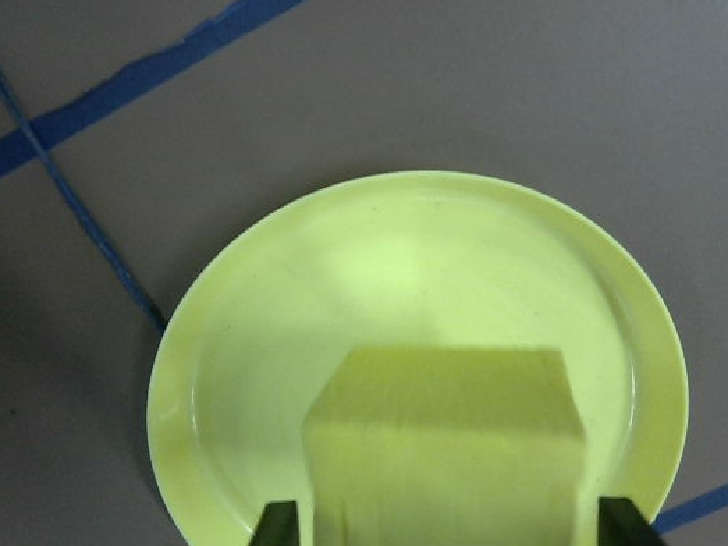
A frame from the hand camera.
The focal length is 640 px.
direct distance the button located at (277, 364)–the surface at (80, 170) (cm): No button in view.
